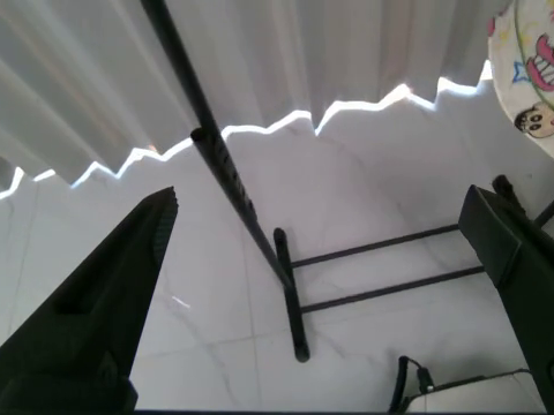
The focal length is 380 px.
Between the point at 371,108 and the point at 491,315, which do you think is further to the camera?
the point at 371,108

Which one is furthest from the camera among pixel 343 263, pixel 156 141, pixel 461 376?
pixel 156 141

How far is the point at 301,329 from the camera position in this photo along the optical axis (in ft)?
3.44

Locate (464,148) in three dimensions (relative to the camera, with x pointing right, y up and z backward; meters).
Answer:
(0.646, 0.204, -1.254)

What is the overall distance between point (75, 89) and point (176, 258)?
0.60 m

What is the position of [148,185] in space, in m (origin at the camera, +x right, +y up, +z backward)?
(-0.464, 0.081, -1.363)

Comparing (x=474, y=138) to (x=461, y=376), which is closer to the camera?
(x=461, y=376)

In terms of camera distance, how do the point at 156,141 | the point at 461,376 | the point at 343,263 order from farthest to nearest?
the point at 156,141, the point at 343,263, the point at 461,376

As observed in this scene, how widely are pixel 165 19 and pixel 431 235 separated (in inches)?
40.28

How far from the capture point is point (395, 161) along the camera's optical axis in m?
1.27

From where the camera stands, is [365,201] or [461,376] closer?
[461,376]

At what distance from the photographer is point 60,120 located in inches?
47.51

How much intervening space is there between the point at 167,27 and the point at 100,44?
815 mm

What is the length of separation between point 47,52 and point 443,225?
124.6cm

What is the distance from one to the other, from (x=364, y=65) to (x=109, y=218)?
1.02 meters

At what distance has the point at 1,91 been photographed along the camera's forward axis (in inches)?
43.48

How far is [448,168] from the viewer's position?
1.23m

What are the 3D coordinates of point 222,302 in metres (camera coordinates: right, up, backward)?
(-0.165, -0.291, -1.140)

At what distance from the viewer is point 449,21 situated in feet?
3.65

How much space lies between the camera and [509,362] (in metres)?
0.95

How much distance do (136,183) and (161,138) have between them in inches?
7.39

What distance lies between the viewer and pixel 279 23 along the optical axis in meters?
1.04

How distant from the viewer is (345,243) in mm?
1170
